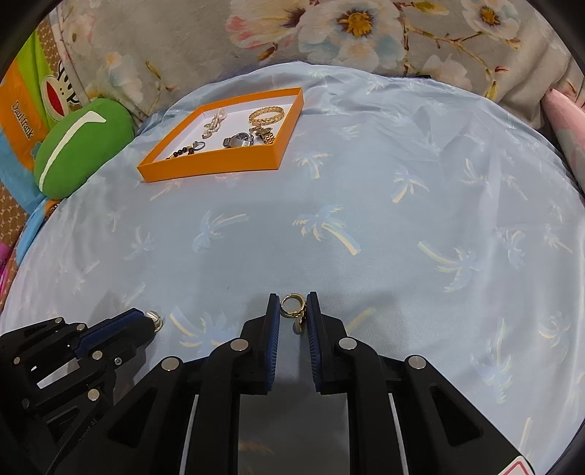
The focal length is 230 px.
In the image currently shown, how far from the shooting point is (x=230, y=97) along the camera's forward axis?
36.5 cm

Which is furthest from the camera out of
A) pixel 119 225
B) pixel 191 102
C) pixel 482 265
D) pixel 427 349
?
pixel 191 102

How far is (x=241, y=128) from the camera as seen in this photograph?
0.309m

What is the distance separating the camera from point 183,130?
32.6cm

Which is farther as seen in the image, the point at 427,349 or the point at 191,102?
the point at 191,102

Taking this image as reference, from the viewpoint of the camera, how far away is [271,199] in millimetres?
194

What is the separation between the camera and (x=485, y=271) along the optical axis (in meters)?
0.117

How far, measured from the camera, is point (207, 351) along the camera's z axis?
4.53 inches

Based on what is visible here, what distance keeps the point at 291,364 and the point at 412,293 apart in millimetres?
81

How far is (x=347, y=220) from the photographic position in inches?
6.52

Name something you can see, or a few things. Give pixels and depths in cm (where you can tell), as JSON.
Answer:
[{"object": "pearl earring", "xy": [156, 320], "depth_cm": 12.9}, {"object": "gold hoop earring", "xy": [293, 306]}]

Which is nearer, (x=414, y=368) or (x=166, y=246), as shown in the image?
(x=414, y=368)

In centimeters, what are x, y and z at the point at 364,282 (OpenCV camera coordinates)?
(4.3, 2.2, 13.2)

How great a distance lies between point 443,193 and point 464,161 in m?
0.075

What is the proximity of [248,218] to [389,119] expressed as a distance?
0.832 feet

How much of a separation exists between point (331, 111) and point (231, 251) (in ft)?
0.935

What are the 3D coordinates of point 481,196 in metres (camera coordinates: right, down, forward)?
(0.176, -0.047, 0.155)

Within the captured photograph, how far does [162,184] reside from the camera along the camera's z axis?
0.251 meters
